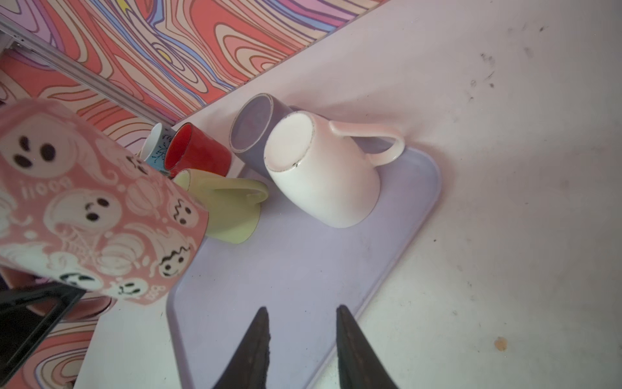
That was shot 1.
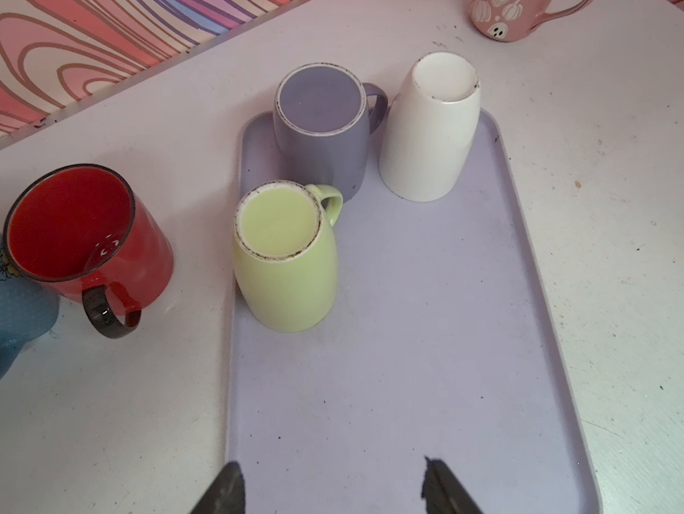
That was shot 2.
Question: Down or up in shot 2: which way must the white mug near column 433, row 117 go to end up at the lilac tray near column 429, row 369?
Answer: down

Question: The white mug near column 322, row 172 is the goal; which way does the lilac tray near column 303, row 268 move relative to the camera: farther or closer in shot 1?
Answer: closer

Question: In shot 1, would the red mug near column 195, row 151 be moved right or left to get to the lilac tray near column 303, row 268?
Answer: right

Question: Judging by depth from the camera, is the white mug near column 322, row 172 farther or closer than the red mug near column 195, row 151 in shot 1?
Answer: closer

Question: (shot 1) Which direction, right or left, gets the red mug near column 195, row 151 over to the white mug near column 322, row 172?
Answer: right

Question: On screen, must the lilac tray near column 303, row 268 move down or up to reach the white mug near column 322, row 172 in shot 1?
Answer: up

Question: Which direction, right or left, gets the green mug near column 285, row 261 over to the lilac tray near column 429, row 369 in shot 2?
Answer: right

